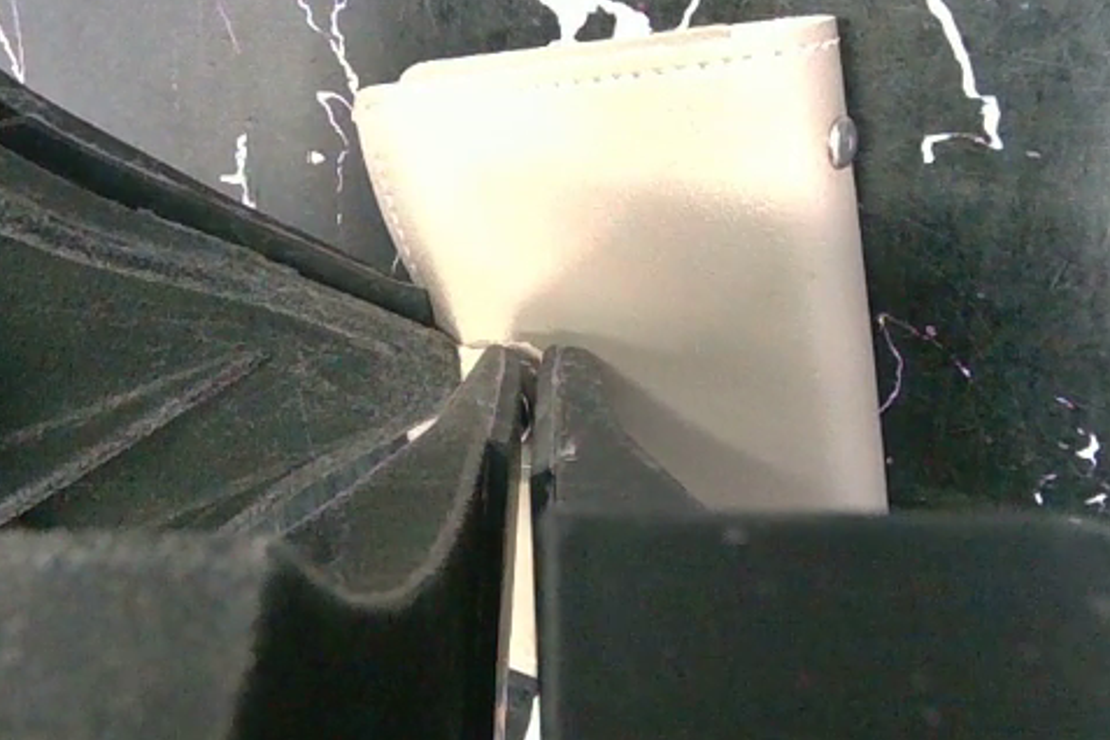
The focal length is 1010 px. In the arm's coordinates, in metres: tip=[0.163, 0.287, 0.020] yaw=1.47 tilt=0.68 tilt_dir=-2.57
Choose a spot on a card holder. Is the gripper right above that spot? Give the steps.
Card holder: pixel (645, 245)
Where the gripper would land: (592, 320)
Offset right in the picture: about 0.016 m
Offset up in the picture: about 0.022 m
Picture right, in the arm's axes = (cos(yaw), sin(yaw)) = (cos(1.47), sin(1.47)) = (0.101, 0.995)
Picture up, in the arm's axes = (-sin(yaw), cos(yaw)) = (-0.995, 0.101)
Move = offset right * picture right + offset up * picture up = 0.016 * (0.101, 0.995) + 0.022 * (-0.995, 0.101) = (-0.020, 0.018) m
Goal = tip + move = (0.163, 0.287) + (-0.020, 0.018) = (0.143, 0.305) m
Length of the move = sqrt((-0.020)^2 + 0.018^2) = 0.027 m
Lined up (within 0.02 m)? 0.027 >= 0.02, so no
